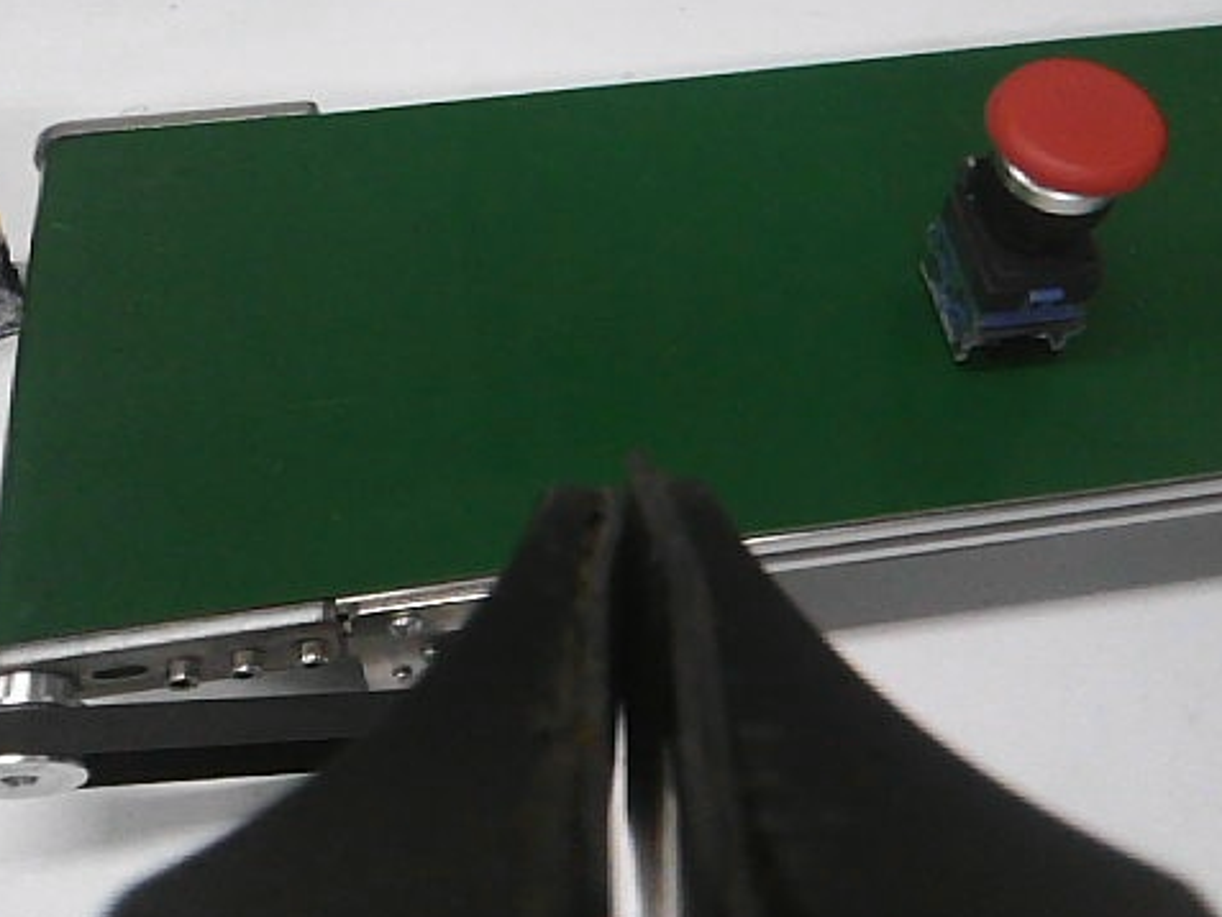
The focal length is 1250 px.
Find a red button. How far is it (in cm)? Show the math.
Position in the image: (1079, 129)
Edge pixels: (987, 128), (1164, 128)
Apparent size = 1164 - 987 = 177 px
True size ≈ 3.7 cm
Distance from the camera = focal length × true size / apparent size = 1250 × 3.7 / 177 = 26.1 cm
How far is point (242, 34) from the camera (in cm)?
48.3
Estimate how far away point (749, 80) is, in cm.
38.3
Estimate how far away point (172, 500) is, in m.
0.298
